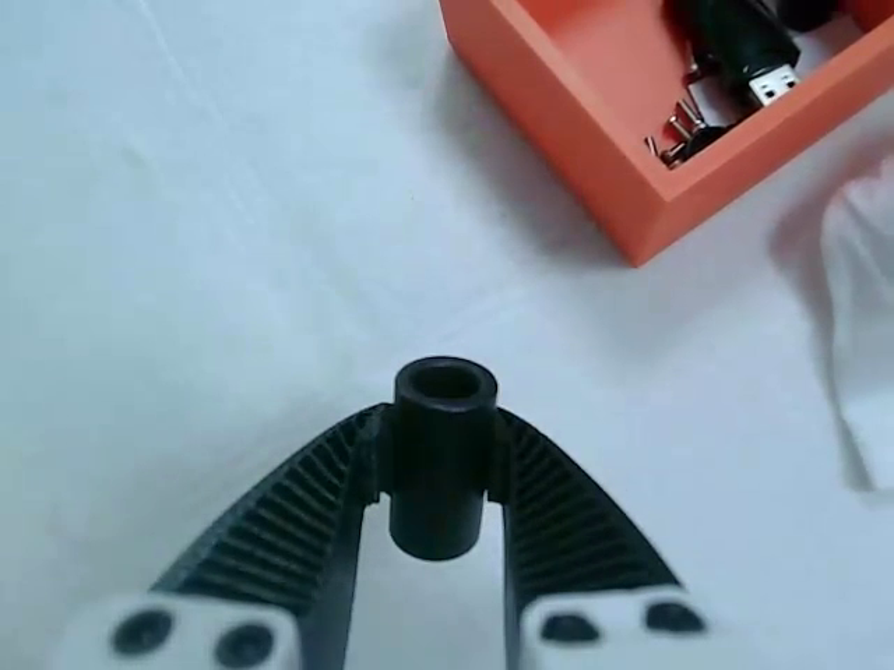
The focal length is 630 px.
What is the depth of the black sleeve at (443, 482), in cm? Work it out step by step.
Physical size ≈ 4.3 cm
Edge pixels: (441, 560), (447, 358)
Size in pixels = √((447 − 441)² + (560 − 358)²) = 202 px
Depth = focal length × physical size ÷ size in pixels = 630 × 4.3 ÷ 202 = 13.4 cm
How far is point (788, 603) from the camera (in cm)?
16.6
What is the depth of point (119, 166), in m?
0.225
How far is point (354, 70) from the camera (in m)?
0.219
